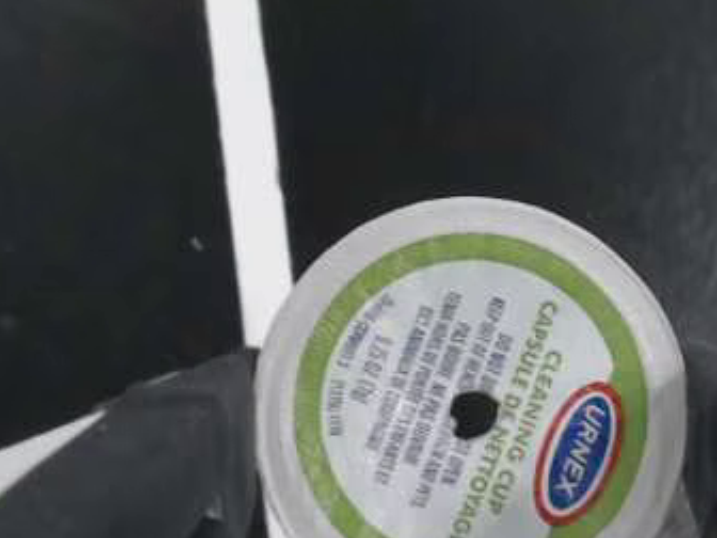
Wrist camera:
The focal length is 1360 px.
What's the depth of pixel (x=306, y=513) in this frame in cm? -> 12.4 cm
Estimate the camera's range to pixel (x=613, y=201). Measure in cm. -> 22.8 cm
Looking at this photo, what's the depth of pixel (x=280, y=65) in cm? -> 23.7 cm
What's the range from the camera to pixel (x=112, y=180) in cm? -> 23.9 cm
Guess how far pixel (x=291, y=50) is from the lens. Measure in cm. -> 23.7 cm
